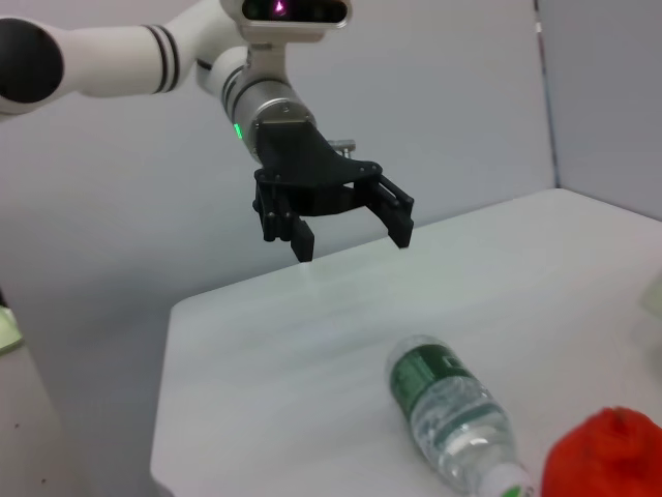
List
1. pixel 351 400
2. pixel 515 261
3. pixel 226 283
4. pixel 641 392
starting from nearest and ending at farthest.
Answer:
pixel 641 392
pixel 351 400
pixel 515 261
pixel 226 283

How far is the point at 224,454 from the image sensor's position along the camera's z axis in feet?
1.699

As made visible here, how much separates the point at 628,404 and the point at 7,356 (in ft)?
5.166

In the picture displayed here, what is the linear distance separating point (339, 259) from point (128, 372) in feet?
1.134

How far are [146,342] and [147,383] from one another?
66 millimetres

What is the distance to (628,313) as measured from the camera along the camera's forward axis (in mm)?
577

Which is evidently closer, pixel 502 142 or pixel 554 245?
pixel 554 245

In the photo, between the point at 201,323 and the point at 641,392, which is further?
the point at 201,323

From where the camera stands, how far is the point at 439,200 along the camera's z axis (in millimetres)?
930

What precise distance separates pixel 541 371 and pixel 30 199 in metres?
0.648

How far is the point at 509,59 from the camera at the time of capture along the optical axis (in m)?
0.882

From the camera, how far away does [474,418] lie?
0.399 metres

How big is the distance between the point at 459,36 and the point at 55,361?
0.716 metres

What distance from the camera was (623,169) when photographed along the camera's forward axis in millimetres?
792

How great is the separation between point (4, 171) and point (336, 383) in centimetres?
51.3

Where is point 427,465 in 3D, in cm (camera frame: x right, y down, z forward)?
(6.3, 15.3, 44.7)

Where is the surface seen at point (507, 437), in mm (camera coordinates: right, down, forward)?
(105, 117, 393)

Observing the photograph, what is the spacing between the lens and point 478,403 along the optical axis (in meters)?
0.410

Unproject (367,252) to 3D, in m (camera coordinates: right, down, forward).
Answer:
(0.042, 0.003, 0.892)

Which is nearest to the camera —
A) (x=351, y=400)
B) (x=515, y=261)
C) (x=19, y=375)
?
(x=351, y=400)

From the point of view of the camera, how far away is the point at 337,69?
833 millimetres

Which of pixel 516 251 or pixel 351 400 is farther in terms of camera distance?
pixel 516 251

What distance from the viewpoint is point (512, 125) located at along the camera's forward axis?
916 mm
